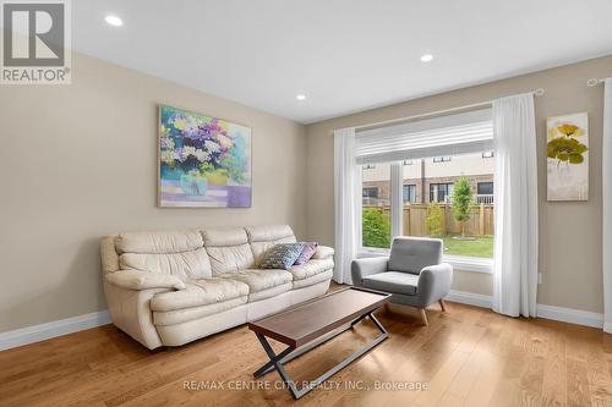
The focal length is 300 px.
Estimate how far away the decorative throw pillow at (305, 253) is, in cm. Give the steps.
Edges: (293, 264), (316, 242)
Real size ≈ 40.7 cm
Apparent size = √((316 − 293)² + (264 − 242)²) = 32 px
Distance from the camera = focal length × real size / apparent size = 300 × 40.7 / 32 = 381.6 cm
